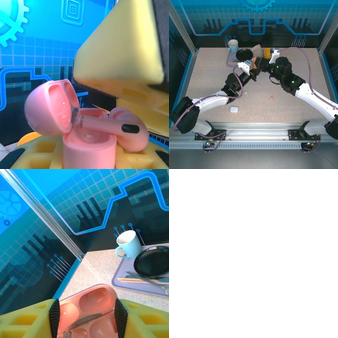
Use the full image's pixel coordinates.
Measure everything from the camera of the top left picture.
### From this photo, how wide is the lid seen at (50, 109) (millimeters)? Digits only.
23

